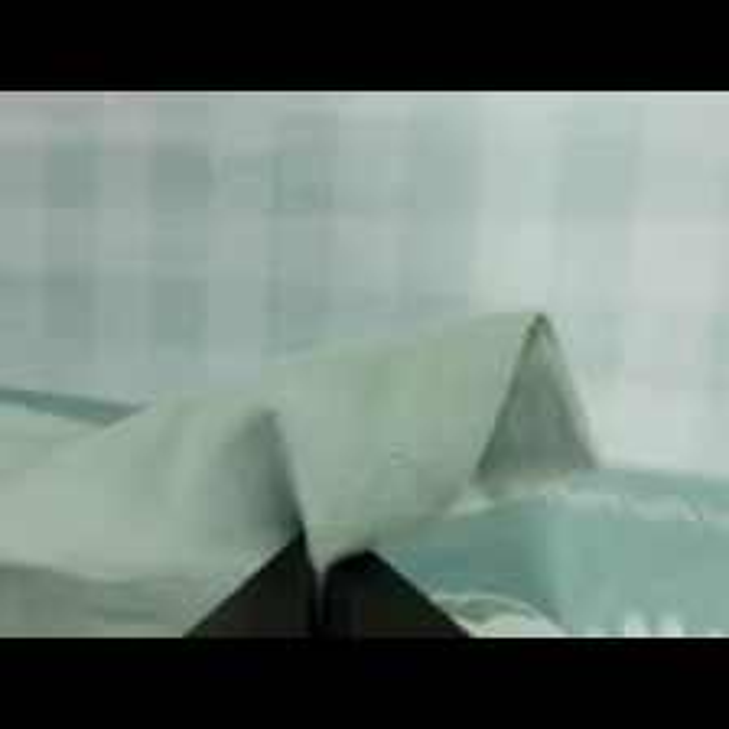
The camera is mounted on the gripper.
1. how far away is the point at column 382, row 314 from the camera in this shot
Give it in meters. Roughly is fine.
0.43 m.
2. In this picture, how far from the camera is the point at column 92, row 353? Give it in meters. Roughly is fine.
0.50 m.
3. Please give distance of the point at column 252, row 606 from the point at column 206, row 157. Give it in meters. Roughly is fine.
0.37 m.
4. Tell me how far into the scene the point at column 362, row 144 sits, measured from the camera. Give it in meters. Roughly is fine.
0.43 m.
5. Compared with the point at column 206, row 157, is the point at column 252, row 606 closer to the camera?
Yes.
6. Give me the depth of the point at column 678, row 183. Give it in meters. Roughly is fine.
0.38 m.
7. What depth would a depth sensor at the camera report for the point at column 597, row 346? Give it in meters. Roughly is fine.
0.40 m.
